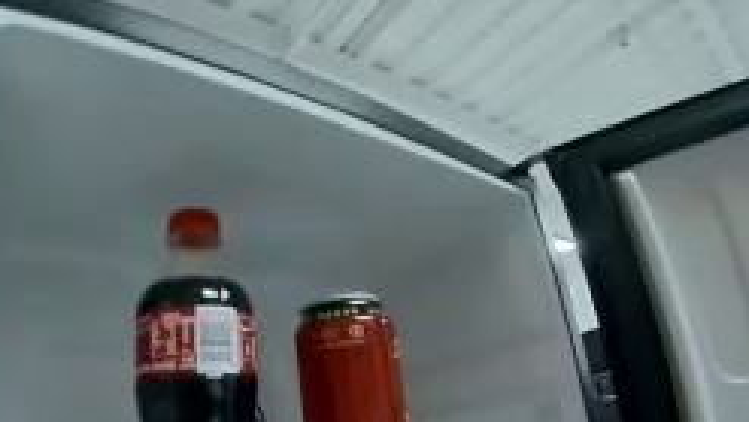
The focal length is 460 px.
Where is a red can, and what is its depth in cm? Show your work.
Position in the image: (353, 408)
Endpoints: (301, 393), (400, 382)
Apparent size = √((400 − 301)² + (393 − 382)²) = 100 px
Physical size ≈ 5.9 cm
Depth = focal length × physical size ÷ apparent size = 460 × 5.9 ÷ 100 = 27.1 cm
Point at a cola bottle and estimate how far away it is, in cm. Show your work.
Position in the image: (198, 320)
Endpoints: (137, 367), (253, 367)
Apparent size = 253 − 137 = 116 px
Physical size ≈ 5.4 cm
Depth = focal length × physical size ÷ apparent size = 460 × 5.4 ÷ 116 = 21.4 cm
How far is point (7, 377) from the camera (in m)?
0.27
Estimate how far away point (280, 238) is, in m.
0.35
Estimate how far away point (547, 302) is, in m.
0.32
